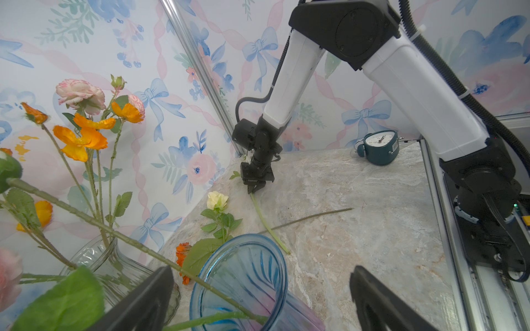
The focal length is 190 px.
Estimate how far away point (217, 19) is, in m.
0.624
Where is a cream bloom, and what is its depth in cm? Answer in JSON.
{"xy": [218, 199], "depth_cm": 62.3}
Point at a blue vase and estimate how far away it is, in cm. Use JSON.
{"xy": [245, 269], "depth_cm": 21.6}
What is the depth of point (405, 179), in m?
0.443
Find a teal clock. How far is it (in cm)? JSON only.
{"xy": [378, 146], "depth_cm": 49.2}
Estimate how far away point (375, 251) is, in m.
0.353
